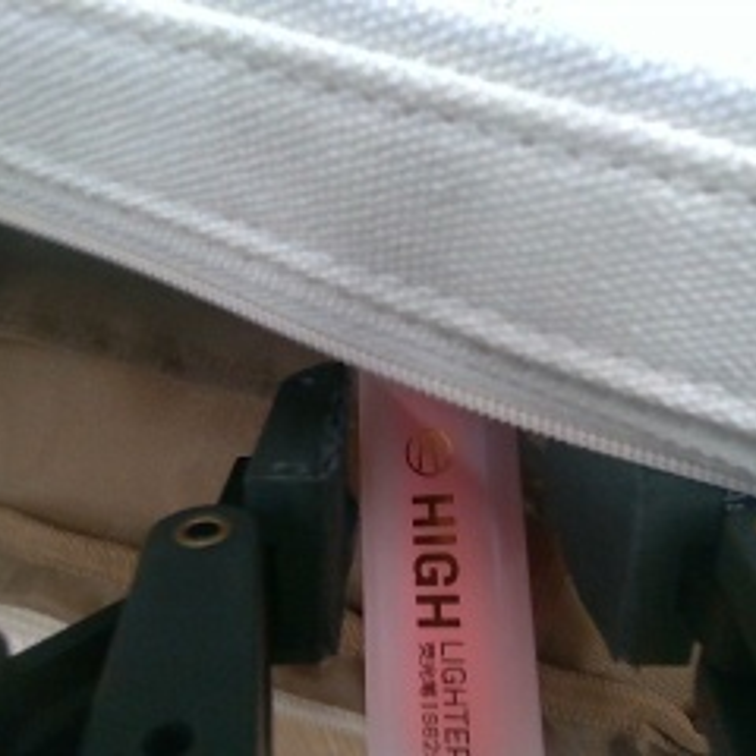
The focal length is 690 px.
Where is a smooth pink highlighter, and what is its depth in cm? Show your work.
Location: (452, 678)
Edge pixels: (362, 568), (523, 563)
Span in the image = √((523 − 362)² + (568 − 563)²) = 161 px
Physical span ≈ 2.0 cm
Distance from the camera = focal length × physical span / span in the image = 690 × 2.0 / 161 = 8.6 cm
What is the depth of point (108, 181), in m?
0.071
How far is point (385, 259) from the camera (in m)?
0.066
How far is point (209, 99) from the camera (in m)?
0.063
